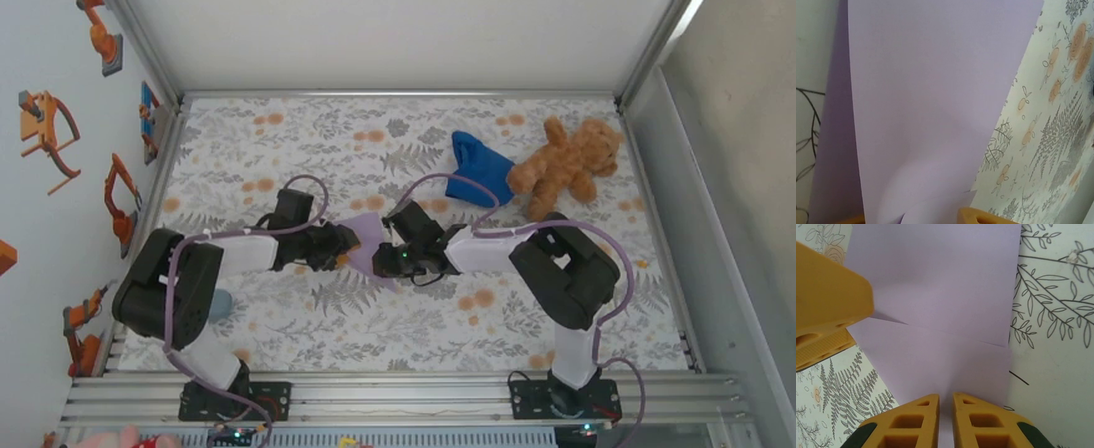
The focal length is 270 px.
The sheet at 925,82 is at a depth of 3.7 inches.
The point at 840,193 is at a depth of 3.2 inches.
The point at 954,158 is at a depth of 5.1 inches.
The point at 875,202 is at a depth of 3.5 inches.
